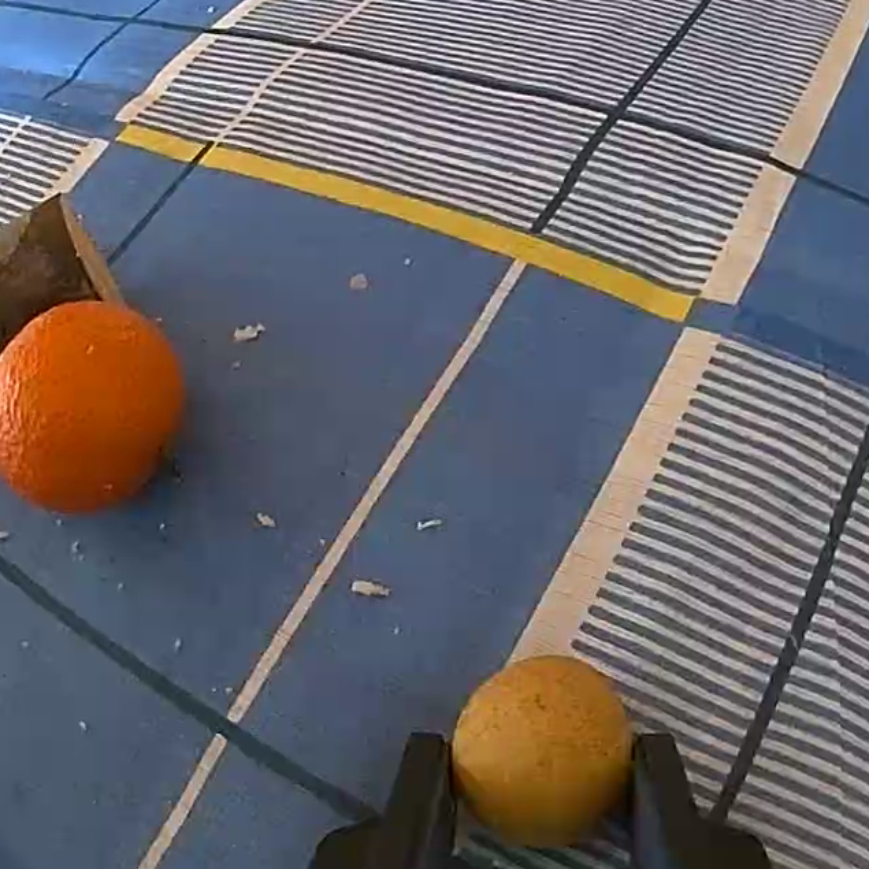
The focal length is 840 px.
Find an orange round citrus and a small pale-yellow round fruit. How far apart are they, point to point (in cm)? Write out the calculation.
Orange round citrus: at (88, 390), depth ≈ 12.5 cm
Small pale-yellow round fruit: at (543, 736), depth ≈ 11.0 cm
Offset in the image plane ≈ 9.1 cm
Depth offset = 12.5 − 11.0 = 1.5 cm
Total distance = √(offset in the image plane² + depth offset²) = √(9.1² + 1.5²) = 9.2 cm
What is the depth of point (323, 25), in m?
0.206
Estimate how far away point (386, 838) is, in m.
0.092
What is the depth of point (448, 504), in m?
0.146
